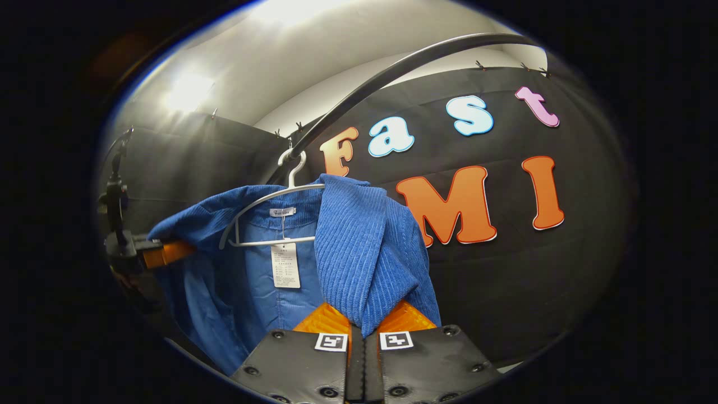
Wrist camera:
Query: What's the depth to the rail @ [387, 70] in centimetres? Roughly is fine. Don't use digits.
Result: Fourteen centimetres
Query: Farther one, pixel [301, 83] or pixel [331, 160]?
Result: Pixel [301, 83]
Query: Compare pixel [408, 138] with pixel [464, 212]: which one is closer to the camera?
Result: Pixel [464, 212]
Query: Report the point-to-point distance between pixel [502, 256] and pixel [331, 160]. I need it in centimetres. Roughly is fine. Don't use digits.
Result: One hundred nine centimetres
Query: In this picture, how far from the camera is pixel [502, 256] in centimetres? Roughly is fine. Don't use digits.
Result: Forty-eight centimetres
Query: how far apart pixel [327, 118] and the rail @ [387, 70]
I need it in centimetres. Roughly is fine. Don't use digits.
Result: Twelve centimetres
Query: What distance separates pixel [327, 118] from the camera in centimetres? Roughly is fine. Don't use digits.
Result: Twenty-three centimetres
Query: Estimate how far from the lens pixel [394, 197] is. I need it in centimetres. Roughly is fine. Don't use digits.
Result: Seventy-nine centimetres
